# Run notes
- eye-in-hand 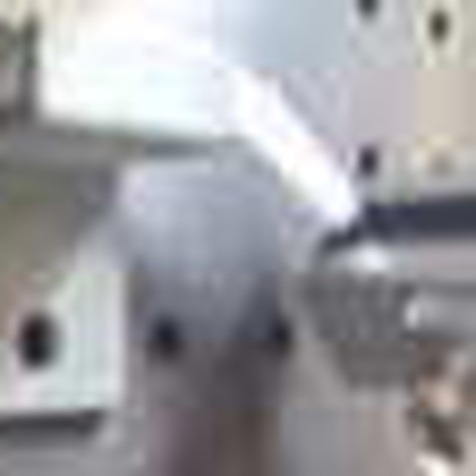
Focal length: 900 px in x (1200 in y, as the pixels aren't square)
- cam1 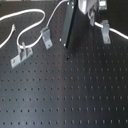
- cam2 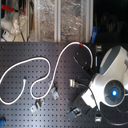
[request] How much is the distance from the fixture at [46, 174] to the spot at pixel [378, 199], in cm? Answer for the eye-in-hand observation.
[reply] approx. 5.1 centimetres
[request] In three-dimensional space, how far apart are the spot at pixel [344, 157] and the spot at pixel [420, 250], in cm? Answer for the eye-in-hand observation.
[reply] approx. 5.1 centimetres
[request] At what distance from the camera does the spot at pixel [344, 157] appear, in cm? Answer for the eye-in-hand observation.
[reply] approx. 16.9 centimetres
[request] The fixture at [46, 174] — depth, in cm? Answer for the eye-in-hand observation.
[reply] approx. 12.2 centimetres
